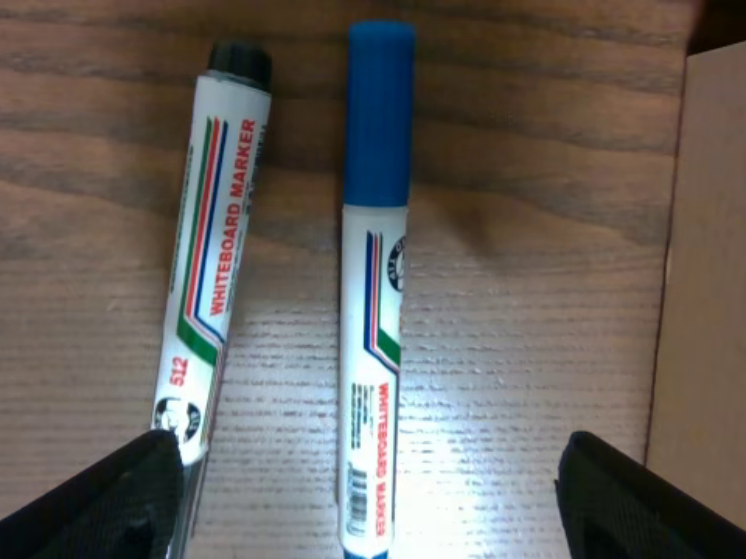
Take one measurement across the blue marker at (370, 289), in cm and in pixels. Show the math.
Actual span ≈ 1.4 cm
Endpoints: (342, 289), (401, 291)
Span in pixels = √((401 - 342)² + (291 - 289)²) = 59 px
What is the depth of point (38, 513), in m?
0.06
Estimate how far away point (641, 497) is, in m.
0.07
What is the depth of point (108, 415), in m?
0.14
